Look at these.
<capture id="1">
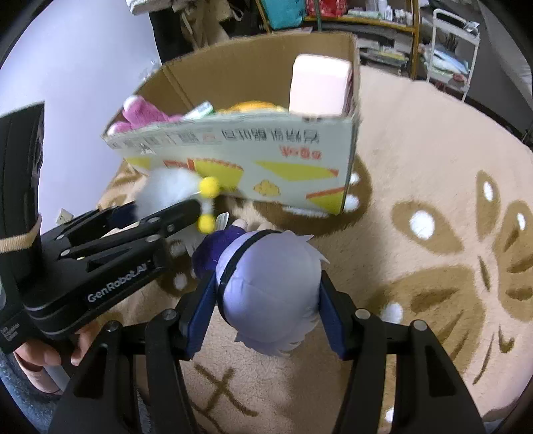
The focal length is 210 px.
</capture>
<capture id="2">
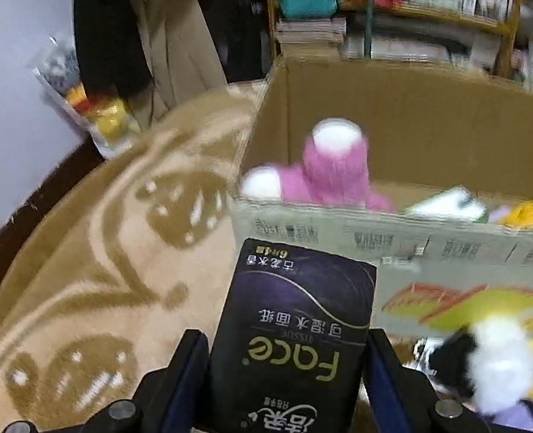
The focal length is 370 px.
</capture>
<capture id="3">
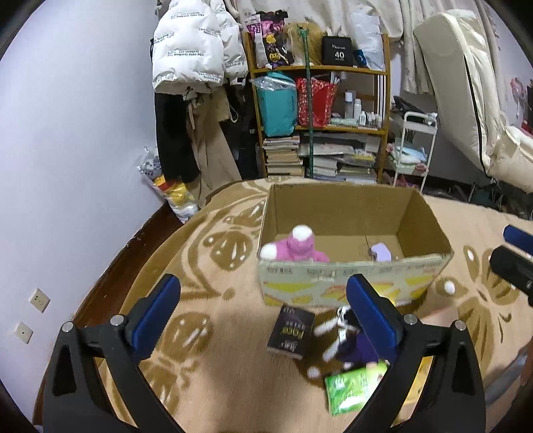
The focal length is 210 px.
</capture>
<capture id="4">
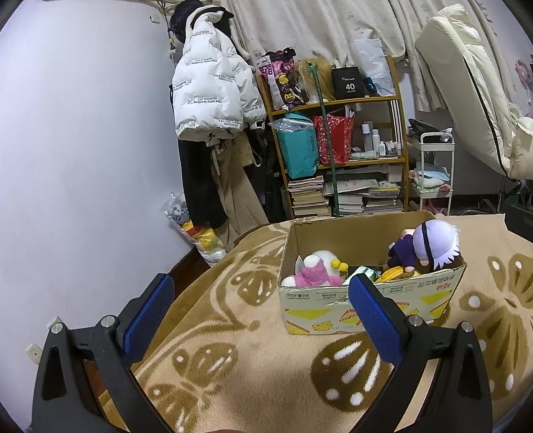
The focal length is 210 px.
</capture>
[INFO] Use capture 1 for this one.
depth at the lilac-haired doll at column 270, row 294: 4 inches
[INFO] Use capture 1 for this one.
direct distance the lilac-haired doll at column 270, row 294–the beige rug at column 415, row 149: 9 inches
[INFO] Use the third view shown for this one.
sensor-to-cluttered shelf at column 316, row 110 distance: 35 inches
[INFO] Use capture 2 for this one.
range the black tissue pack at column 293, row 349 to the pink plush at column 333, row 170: 3 inches
